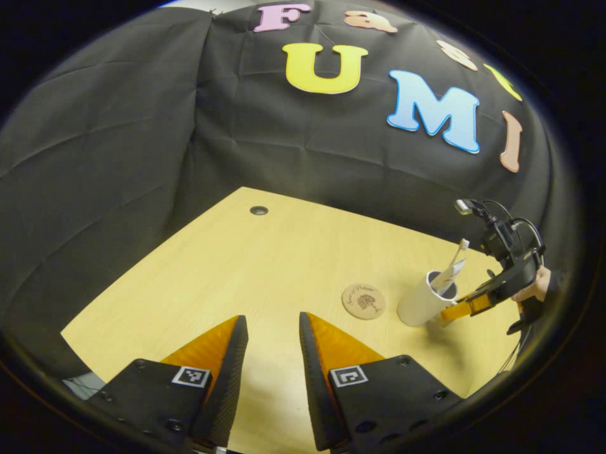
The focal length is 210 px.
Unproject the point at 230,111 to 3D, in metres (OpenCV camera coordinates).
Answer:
(-0.365, -0.711, 0.854)

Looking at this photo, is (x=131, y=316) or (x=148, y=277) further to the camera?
(x=148, y=277)

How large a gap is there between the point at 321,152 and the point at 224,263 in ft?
2.306

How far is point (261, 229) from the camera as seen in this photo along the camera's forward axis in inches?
24.61

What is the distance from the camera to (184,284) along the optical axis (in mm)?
375

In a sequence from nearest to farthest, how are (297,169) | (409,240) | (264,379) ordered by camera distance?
(264,379), (409,240), (297,169)

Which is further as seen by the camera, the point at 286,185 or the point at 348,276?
the point at 286,185

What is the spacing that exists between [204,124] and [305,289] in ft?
3.674

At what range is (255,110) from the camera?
2.730ft

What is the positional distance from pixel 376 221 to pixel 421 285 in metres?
0.472

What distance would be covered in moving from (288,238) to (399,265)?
36.3cm

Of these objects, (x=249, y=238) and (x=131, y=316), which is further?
(x=249, y=238)

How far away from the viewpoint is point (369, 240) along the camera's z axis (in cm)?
66.4

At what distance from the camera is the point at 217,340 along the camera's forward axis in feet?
0.313

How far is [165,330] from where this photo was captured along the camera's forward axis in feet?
0.857

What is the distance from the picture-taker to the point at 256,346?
29.5 centimetres

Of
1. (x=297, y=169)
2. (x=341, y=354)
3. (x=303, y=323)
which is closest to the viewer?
(x=341, y=354)

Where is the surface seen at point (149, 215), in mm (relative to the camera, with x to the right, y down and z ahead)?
(-841, -78, 868)

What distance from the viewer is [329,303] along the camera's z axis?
416 millimetres

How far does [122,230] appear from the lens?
2.296ft

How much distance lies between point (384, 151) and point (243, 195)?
0.671 m

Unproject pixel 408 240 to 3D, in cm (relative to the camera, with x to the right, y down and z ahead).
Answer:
(41.4, 5.7, 69.9)

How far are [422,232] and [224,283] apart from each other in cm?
91.5
